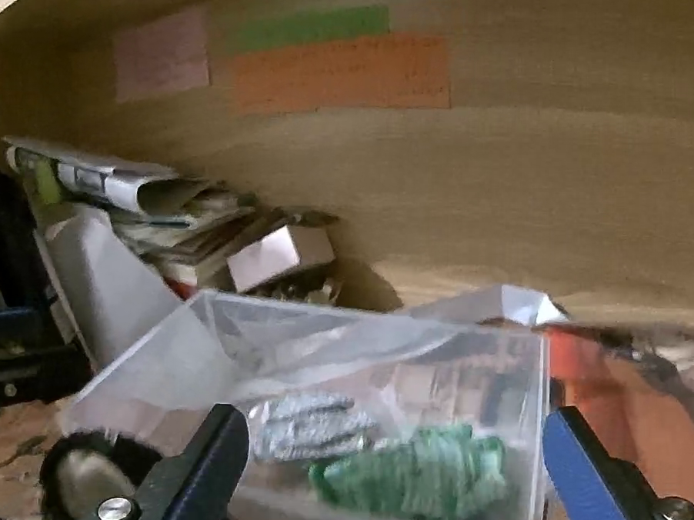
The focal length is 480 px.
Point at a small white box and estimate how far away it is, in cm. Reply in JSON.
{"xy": [292, 248], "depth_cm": 38.6}
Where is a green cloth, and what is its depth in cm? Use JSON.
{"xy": [446, 474], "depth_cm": 24.0}
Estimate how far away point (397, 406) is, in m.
0.343
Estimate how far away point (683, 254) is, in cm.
34.6
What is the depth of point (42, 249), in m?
0.322
